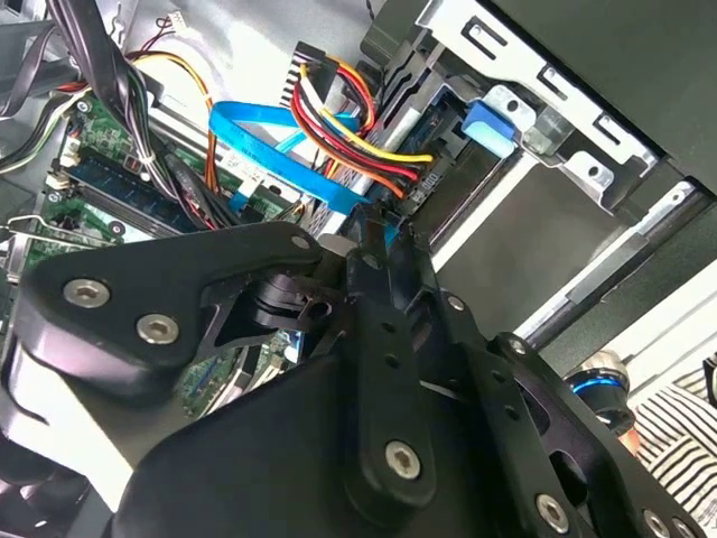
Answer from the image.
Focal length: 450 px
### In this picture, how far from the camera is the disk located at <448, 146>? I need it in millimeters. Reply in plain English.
Measured from the camera, the disk located at <448, 146> is 144 millimeters away.

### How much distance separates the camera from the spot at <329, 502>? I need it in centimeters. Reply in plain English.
From where the picture was taken, the spot at <329, 502> is about 6.0 centimeters away.

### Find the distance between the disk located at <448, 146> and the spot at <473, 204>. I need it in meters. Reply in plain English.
The direct distance between the disk located at <448, 146> and the spot at <473, 204> works out to 0.023 meters.

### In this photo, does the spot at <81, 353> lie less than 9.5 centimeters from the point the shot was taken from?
Yes

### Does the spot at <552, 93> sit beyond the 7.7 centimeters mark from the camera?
Yes

